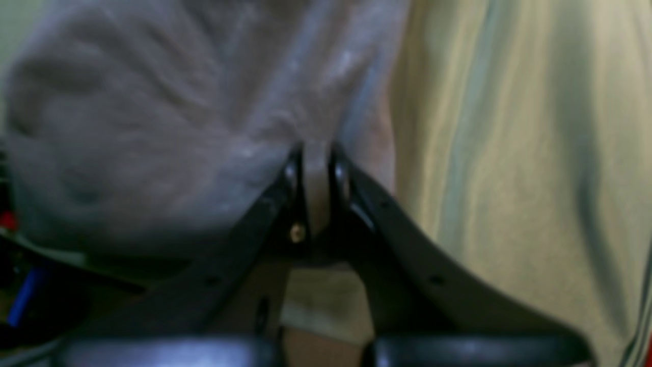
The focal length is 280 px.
the pale green table at <510, 153> distance from pixel <543, 249>: 0.05 m.
distance from camera to the pale green table at <510, 153>: 0.14 m.
pixel <574, 198> depth: 0.14 m.
pixel <543, 249> distance from viewpoint: 0.14 m.
